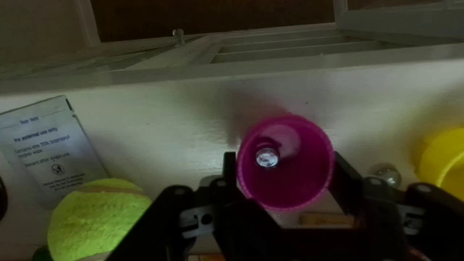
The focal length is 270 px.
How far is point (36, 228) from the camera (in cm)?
21.6
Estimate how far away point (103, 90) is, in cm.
16.9
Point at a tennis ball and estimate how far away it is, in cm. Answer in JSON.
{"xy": [98, 217], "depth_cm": 14.9}
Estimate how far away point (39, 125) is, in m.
0.177
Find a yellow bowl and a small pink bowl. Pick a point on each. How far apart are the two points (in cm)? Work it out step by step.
Yellow bowl: pixel (444, 156), depth ≈ 15.8 cm
Small pink bowl: pixel (289, 174), depth ≈ 17.0 cm
Gap across the image ≈ 9.0 cm
Depth gap = 17.0 - 15.8 = 1.2 cm
Total distance = √(gap across the image² + depth gap²) = √(9.0² + 1.2²) = 9.1 cm
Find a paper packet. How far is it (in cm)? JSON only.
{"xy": [54, 144], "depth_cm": 18.1}
